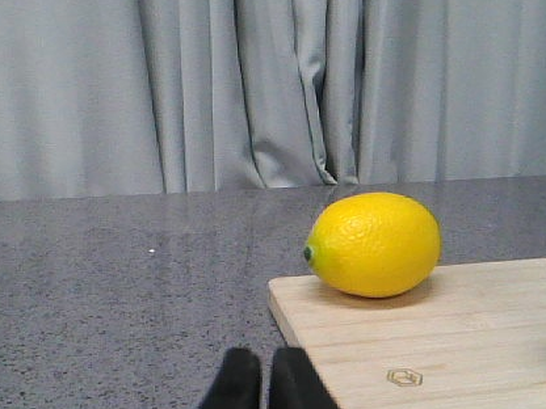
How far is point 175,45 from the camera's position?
28.08 inches

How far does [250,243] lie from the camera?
573 millimetres

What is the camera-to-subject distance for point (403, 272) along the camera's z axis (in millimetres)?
381

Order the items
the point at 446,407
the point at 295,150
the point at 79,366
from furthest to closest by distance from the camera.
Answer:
the point at 295,150, the point at 79,366, the point at 446,407

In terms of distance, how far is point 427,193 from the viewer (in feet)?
2.440

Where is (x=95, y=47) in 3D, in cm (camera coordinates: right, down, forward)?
(-18.8, -16.6, 68.7)

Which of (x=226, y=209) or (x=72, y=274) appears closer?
(x=72, y=274)

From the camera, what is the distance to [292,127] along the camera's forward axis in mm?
746

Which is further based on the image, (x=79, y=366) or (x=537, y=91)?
(x=537, y=91)

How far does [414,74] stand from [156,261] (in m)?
0.423

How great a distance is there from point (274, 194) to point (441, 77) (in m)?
0.256

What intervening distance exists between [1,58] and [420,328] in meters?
0.546

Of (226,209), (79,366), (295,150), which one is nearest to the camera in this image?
(79,366)

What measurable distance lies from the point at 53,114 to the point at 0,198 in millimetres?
113

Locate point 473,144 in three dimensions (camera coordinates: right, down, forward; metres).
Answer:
(0.254, -0.076, 0.828)

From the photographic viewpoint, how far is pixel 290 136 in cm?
75.0

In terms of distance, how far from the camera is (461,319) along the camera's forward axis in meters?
0.380

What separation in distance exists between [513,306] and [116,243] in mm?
336

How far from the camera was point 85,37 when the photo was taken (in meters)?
0.683

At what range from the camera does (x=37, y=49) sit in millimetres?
692

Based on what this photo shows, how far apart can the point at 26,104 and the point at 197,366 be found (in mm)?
460

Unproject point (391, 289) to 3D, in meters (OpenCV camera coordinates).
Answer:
(0.070, 0.050, 0.384)

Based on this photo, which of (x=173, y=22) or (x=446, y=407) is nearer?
(x=446, y=407)
